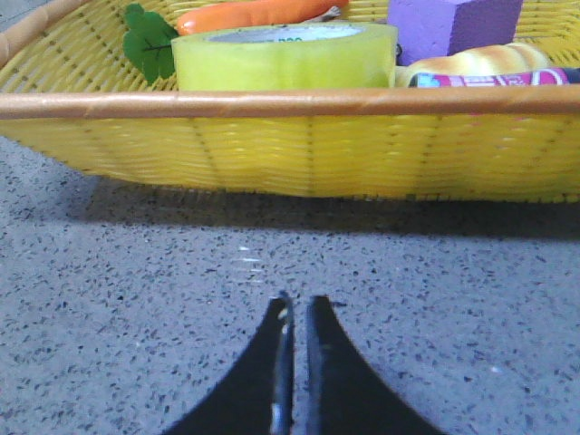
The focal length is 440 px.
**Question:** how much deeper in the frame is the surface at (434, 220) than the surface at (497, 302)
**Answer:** 1.5 in

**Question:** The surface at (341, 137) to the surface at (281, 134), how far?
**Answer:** 0.9 in

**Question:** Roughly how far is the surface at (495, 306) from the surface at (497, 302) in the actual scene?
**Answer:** 0.1 in

